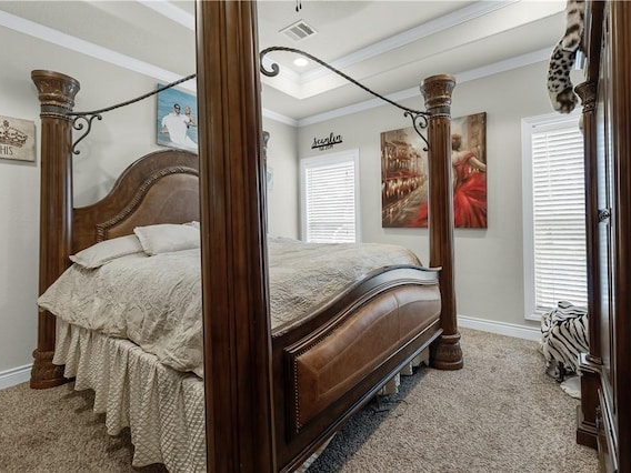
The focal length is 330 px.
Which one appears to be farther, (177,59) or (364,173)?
(364,173)

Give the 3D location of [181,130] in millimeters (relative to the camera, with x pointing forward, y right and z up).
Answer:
(3385, -1347, 1072)

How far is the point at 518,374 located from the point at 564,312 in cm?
57

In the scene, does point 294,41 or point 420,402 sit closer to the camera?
point 420,402

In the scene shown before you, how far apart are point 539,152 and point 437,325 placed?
6.30 feet

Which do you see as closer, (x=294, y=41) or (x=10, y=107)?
(x=10, y=107)

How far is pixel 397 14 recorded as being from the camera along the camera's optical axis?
2751mm

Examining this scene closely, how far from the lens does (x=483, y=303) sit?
326 cm

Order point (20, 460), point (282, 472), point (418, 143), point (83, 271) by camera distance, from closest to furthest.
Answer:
point (282, 472)
point (20, 460)
point (83, 271)
point (418, 143)

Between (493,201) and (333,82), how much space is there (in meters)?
2.12

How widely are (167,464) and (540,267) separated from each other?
10.4 ft

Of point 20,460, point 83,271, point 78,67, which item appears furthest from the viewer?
point 78,67

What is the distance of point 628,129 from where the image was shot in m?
0.62

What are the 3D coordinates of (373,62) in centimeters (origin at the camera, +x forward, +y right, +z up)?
(327, 59, 174)

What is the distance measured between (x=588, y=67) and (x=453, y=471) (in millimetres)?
1696

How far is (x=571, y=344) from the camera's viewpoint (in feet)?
6.77

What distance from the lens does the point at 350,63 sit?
11.2 ft

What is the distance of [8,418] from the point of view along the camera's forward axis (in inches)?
76.2

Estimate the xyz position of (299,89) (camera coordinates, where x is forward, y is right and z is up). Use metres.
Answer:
(3.93, -0.19, 1.75)

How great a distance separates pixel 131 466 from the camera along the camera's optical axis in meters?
1.47

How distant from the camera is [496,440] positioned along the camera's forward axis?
1572mm

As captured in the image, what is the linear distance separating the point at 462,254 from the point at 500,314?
675 millimetres

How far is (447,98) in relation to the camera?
235 centimetres
